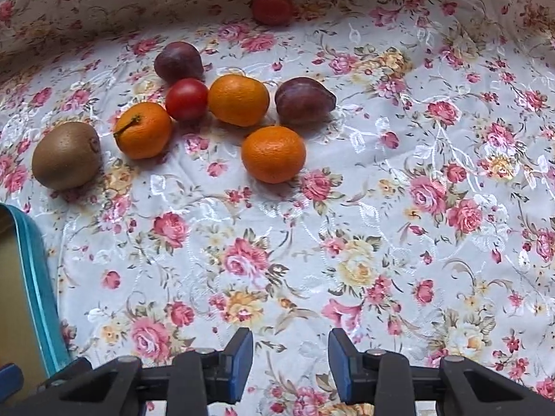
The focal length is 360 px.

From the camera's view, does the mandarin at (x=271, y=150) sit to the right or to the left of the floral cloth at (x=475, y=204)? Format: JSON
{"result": "left"}

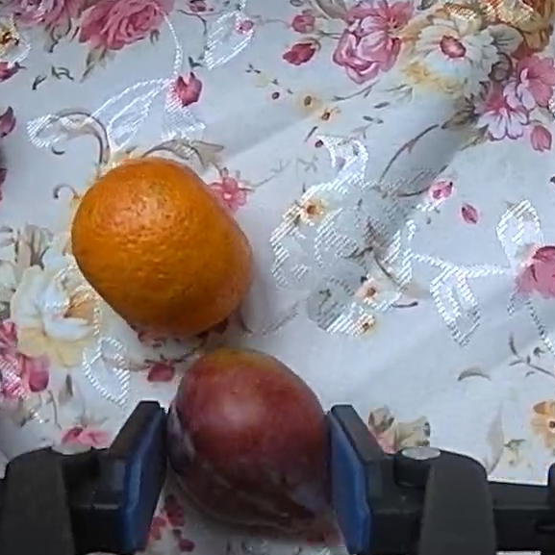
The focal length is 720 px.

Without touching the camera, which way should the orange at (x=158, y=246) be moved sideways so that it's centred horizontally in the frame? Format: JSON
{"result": "right"}

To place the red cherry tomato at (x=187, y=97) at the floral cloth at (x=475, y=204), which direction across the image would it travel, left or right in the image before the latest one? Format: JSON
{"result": "right"}

